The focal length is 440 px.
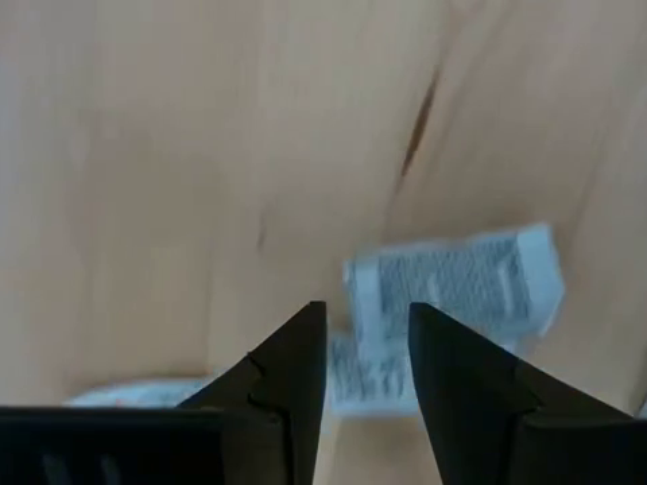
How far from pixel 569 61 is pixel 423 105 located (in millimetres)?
33

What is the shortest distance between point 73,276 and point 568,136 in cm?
15.1

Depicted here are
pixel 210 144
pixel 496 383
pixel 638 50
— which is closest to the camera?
pixel 496 383

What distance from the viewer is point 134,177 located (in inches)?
5.03

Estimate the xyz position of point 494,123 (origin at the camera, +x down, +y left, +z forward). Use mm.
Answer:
(-29, -41, 106)

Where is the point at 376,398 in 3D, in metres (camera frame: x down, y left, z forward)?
(0.042, -0.014, 0.117)

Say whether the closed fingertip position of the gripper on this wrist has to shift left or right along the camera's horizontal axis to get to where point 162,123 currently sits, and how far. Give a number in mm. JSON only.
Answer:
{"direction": "left", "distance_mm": 54}

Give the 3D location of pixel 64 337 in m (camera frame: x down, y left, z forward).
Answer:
(0.033, 0.091, 0.150)

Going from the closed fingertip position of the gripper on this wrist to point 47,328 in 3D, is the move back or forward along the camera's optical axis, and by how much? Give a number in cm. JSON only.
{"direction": "forward", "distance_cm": 4.1}

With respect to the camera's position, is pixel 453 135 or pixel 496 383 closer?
pixel 496 383

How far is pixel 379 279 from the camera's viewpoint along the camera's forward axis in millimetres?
114

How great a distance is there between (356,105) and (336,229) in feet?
0.108

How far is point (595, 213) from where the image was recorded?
105mm

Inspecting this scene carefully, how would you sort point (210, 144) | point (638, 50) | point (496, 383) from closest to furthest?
point (496, 383), point (638, 50), point (210, 144)

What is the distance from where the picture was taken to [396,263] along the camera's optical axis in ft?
0.374

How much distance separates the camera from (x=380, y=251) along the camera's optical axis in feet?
0.392

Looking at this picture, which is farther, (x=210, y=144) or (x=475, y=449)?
(x=210, y=144)

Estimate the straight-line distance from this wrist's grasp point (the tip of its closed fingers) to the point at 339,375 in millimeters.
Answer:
18

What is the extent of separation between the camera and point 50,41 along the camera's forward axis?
0.126 metres

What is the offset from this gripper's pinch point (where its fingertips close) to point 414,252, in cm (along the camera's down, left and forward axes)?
(-1.8, -1.6, 0.4)

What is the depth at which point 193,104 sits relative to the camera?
122mm

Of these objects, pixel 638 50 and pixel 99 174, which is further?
pixel 99 174

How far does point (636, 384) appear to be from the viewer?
112mm

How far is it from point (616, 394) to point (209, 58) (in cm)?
13.9

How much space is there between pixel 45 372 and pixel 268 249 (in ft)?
0.330

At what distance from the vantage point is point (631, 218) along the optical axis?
10.3cm
